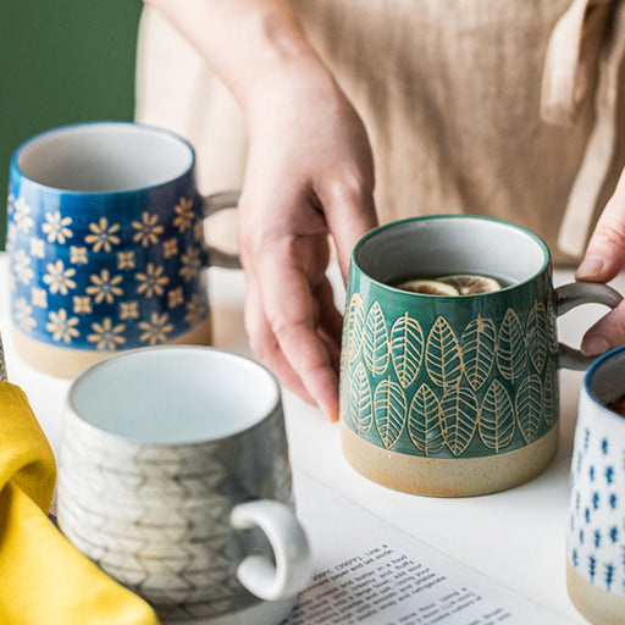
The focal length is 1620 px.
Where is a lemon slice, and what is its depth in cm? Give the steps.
Location: (471, 283)
Edges: (438, 278), (501, 287)
Apparent span = sqrt((501 - 438)^2 + (287 - 278)^2) = 64 px
Real span ≈ 2.7 cm
Distance from the camera = focal length * real span / apparent span = 1620 * 2.7 / 64 = 68.3 cm
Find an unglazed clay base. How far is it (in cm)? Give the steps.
Location: (448, 469)
Edges: (350, 464), (543, 469)
Apparent span = sqrt((543 - 350)^2 + (469 - 464)^2) = 193 px
Real span ≈ 8.1 cm
Distance from the camera = focal length * real span / apparent span = 1620 * 8.1 / 193 = 68.0 cm
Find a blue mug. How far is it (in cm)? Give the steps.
Location: (108, 244)
Edges: (90, 364), (122, 122)
Apparent span = sqrt((122 - 90)^2 + (364 - 122)^2) = 244 px
Real span ≈ 11.7 cm
Distance from the camera = focal length * real span / apparent span = 1620 * 11.7 / 244 = 77.7 cm
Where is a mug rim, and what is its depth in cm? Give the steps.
Location: (169, 444)
Edges: (66, 401), (281, 396)
Apparent span = sqrt((281 - 66)^2 + (401 - 396)^2) = 215 px
Real span ≈ 7.6 cm
Distance from the camera = focal length * real span / apparent span = 1620 * 7.6 / 215 = 57.3 cm
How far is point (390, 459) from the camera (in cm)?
68.3
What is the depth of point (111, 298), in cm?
76.7
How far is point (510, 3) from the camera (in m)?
0.92
